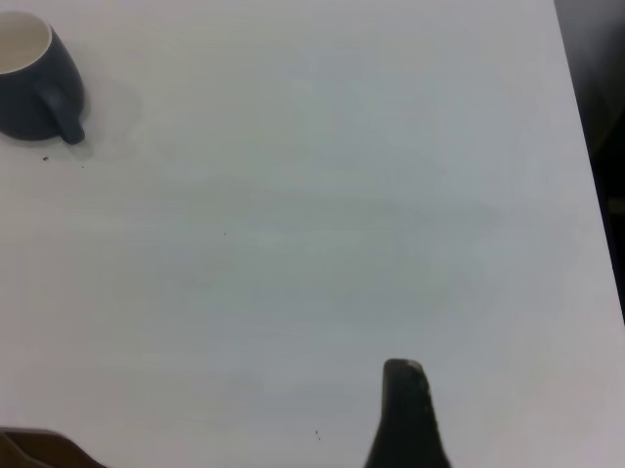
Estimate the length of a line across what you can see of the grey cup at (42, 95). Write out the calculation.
Real size ≈ 10.6 cm
Endpoints: (42, 19), (42, 139)
Size in pixels = 139 - 19 = 120 px
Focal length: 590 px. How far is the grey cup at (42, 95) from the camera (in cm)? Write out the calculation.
Distance from the camera = focal length × real size / size in pixels = 590 × 10.6 / 120 = 52.1 cm
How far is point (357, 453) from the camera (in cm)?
43.7
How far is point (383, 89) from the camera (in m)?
0.61
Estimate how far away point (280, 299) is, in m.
0.49
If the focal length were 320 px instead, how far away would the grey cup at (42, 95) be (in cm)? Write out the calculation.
Distance from the camera = focal length × real size / size in pixels = 320 × 10.6 / 120 = 28.3 cm
